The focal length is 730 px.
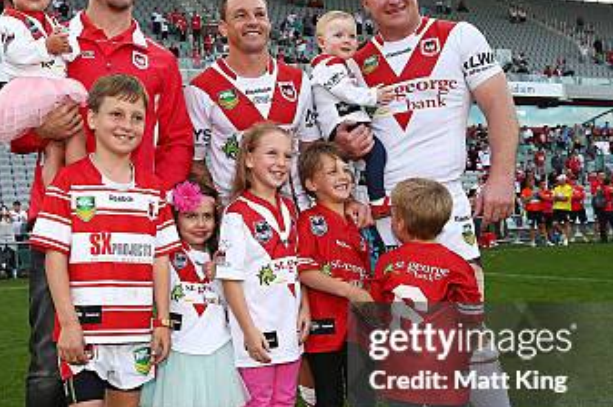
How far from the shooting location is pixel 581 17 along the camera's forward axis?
1852 inches

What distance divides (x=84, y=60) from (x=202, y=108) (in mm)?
603

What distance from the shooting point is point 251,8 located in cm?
337

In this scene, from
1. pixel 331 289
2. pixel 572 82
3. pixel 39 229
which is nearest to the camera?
pixel 39 229

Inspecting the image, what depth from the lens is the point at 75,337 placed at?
2.59 metres

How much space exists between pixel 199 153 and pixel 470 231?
52.7 inches

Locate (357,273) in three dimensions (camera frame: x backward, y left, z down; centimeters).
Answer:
(-331, -23, 32)

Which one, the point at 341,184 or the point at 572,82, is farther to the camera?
the point at 572,82

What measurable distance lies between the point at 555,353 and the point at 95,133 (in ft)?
6.63

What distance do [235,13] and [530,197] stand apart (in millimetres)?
17566

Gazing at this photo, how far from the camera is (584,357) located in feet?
10.4

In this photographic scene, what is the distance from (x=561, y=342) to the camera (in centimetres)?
294

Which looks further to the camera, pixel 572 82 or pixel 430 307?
pixel 572 82

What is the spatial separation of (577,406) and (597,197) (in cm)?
1633

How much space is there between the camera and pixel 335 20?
12.5 ft

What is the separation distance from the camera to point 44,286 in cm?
296

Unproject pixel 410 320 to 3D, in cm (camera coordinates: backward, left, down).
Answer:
(-291, -40, 46)

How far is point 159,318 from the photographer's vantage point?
2845mm

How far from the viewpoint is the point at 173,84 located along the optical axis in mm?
3351

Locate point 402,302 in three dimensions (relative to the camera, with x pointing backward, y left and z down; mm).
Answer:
(-2931, -379, 394)

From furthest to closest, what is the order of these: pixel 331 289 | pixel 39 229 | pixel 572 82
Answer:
pixel 572 82, pixel 331 289, pixel 39 229

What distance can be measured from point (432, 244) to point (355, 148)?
0.59 meters

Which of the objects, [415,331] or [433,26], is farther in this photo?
[433,26]
